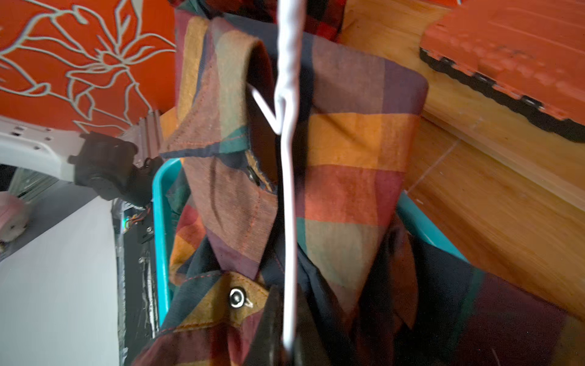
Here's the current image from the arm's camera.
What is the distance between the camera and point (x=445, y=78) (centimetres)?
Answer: Roughly 36.3 centimetres.
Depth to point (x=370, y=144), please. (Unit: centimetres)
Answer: About 10.7 centimetres from the camera.
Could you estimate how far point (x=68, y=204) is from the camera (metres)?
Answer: 0.542 metres from the camera.
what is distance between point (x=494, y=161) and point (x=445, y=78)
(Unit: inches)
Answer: My estimate is 6.6 inches.
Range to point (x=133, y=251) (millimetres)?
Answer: Around 391 millimetres.
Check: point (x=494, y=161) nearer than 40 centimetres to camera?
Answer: yes
